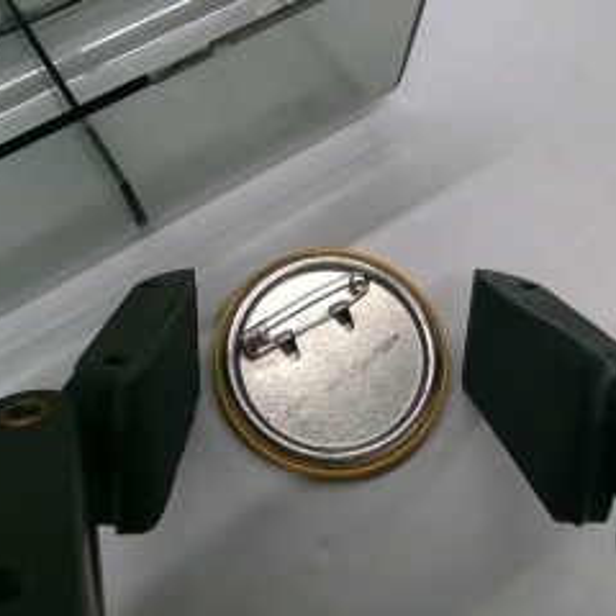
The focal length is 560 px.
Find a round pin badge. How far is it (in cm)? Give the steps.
Position in the image: (329, 352)
Endpoints: (216, 364), (445, 364)
Span in pixels = 445 - 216 = 229 px
True span: about 4.3 cm
Depth = focal length * true span / span in pixels = 560 * 4.3 / 229 = 10.5 cm
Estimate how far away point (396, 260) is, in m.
0.114
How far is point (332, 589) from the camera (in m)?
0.093
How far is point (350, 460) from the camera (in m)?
0.099
